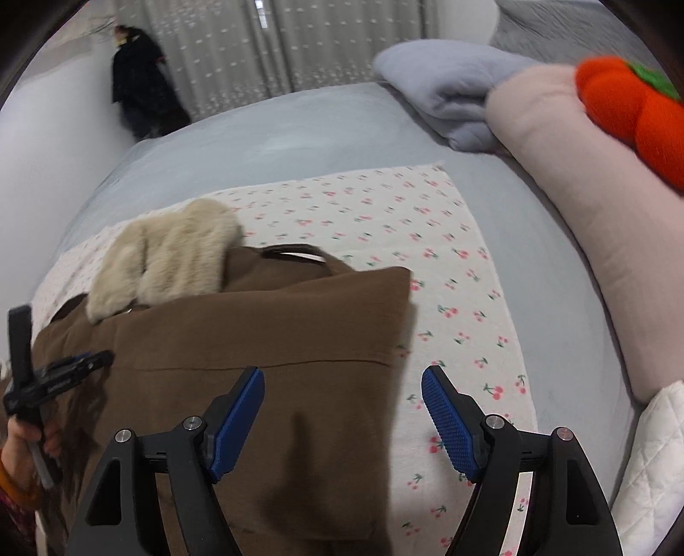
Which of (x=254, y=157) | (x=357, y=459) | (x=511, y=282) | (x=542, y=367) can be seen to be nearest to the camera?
(x=357, y=459)

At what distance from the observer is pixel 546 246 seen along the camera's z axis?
27.2 cm

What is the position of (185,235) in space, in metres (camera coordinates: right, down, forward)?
(-0.186, -0.076, 0.265)

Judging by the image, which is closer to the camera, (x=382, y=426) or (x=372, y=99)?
(x=382, y=426)

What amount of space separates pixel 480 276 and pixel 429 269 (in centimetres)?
5.9

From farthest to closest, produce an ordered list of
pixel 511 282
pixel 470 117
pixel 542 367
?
pixel 470 117, pixel 511 282, pixel 542 367

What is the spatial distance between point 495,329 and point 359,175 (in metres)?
0.316

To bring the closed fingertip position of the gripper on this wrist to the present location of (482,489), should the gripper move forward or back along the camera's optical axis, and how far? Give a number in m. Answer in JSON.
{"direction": "back", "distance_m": 0.083}

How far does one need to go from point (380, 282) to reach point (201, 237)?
208mm

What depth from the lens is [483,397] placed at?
19.1cm

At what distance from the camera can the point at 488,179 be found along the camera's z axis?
368 millimetres

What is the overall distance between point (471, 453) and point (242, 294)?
213 mm

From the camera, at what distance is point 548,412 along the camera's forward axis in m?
0.167

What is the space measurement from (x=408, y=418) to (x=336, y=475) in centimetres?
7.6

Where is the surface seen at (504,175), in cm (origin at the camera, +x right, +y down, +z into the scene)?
(29.0, -22.2, 37.3)

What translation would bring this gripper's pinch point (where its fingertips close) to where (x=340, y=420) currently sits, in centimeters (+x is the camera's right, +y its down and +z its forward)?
(-0.3, 4.6, 3.7)

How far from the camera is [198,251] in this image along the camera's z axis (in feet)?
0.853

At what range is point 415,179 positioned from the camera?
0.380m

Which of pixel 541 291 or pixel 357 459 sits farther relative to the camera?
pixel 541 291

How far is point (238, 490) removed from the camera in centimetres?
13.7

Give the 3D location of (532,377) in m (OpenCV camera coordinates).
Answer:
(0.175, 0.072, 0.190)

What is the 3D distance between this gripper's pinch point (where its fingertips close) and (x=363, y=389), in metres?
0.058

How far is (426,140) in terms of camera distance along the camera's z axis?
0.473m

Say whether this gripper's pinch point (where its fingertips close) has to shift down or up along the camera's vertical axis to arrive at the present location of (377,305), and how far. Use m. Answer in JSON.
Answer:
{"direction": "up", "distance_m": 0.031}

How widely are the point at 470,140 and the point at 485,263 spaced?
32.1cm

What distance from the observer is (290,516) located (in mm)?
127

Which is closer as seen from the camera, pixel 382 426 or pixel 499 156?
pixel 382 426
